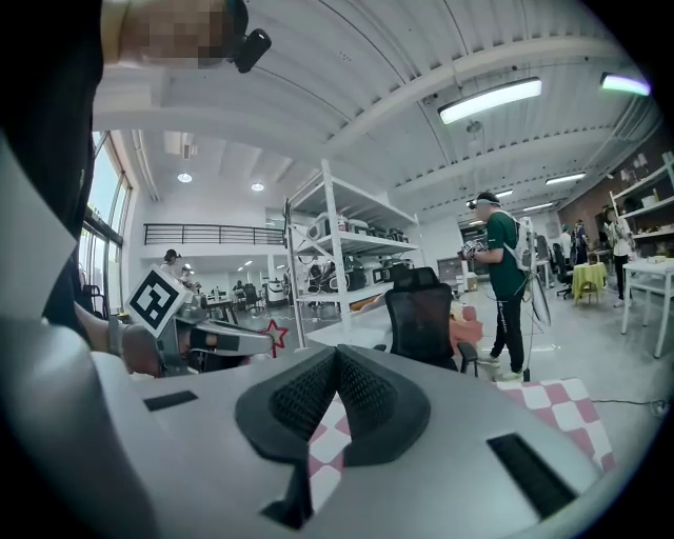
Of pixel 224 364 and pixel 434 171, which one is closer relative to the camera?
pixel 224 364

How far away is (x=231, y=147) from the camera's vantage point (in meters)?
3.43

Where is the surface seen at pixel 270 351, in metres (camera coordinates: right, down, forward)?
(-0.090, 0.114, 0.194)

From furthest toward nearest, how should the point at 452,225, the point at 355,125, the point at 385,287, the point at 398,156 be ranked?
the point at 452,225, the point at 398,156, the point at 355,125, the point at 385,287

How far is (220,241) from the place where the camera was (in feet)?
18.55

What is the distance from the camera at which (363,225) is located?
62.75 inches

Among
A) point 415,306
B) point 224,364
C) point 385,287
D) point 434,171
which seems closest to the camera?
point 224,364

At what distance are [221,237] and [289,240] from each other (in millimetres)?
6104

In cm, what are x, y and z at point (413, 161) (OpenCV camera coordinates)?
(137.1, -189.0, 235.3)

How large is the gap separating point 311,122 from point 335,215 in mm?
1473

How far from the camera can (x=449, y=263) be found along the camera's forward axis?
16.152ft

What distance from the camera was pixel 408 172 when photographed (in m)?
2.68

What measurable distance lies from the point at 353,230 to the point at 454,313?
1.51 m

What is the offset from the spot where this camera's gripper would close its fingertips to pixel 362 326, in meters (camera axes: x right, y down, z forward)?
(0.264, 0.517, 1.362)

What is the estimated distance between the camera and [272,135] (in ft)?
4.57

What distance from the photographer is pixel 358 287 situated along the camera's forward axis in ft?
4.64

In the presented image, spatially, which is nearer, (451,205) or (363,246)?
(363,246)

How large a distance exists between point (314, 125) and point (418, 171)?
219.7cm

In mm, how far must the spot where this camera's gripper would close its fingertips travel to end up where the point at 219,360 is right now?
194

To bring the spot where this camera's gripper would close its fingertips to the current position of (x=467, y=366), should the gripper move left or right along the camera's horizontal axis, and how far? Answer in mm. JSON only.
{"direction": "right", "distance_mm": 819}

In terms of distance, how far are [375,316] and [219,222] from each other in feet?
22.55

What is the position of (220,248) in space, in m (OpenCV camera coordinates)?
(-4.691, -0.769, 5.620)

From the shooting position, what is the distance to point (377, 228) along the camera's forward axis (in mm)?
1777

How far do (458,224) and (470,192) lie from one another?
1400 millimetres

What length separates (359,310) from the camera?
266.2 centimetres

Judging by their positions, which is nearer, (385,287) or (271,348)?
(271,348)

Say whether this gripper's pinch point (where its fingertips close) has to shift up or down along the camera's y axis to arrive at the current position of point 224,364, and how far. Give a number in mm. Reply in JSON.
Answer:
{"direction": "down", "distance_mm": 90}
